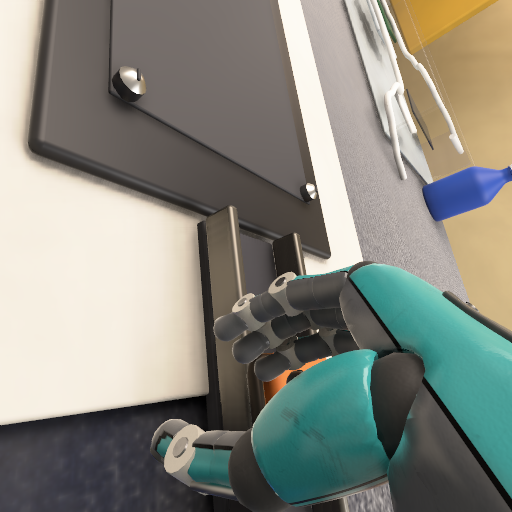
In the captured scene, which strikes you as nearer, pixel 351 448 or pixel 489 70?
pixel 351 448

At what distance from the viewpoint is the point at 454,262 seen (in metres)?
1.04

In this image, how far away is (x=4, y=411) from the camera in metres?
0.12

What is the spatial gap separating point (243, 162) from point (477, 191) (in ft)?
2.82

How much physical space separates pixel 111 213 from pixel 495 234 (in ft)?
6.85

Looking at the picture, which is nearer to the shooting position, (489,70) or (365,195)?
(365,195)

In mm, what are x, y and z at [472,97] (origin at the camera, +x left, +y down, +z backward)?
(-1235, -904, -1996)

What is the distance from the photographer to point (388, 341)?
0.201ft

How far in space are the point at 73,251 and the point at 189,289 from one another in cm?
6.4

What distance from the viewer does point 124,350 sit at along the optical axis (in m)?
0.15

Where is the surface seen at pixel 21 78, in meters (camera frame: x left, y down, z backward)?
(0.105, -0.080, -0.157)

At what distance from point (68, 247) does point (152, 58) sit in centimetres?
13.5

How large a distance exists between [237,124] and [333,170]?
20.5 centimetres

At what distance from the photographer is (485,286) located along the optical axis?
1.78m

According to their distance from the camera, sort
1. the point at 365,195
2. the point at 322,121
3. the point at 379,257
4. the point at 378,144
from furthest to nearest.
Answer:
1. the point at 378,144
2. the point at 365,195
3. the point at 379,257
4. the point at 322,121

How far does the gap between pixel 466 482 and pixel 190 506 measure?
0.17m

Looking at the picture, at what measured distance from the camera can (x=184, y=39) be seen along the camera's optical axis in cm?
24.9

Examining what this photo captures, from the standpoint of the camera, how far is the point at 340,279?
0.09 meters

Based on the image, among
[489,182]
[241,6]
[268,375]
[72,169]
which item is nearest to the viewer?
[268,375]

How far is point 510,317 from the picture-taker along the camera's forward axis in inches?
66.76

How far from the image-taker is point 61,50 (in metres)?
0.17

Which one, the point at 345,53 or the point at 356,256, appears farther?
the point at 345,53

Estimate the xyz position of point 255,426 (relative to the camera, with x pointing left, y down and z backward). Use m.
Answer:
(0.000, 0.032, -0.065)
